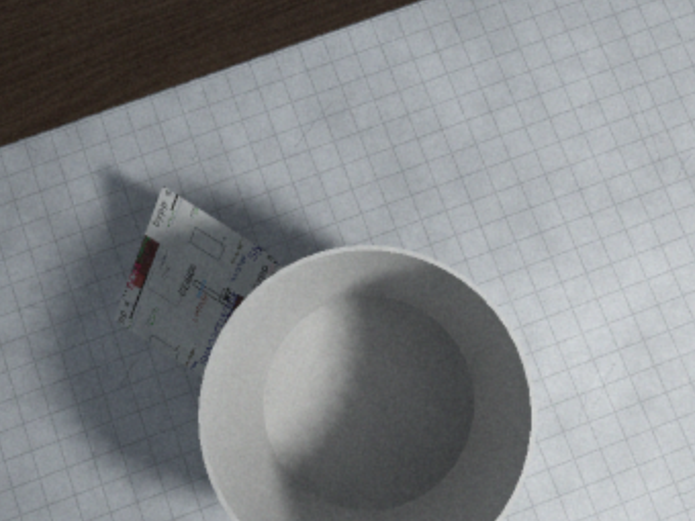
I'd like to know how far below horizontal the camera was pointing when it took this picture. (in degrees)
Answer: about 81°
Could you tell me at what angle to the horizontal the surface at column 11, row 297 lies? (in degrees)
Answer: about 0°
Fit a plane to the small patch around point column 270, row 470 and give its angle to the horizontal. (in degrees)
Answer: about 82°
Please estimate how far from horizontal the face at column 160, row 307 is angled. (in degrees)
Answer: about 36°
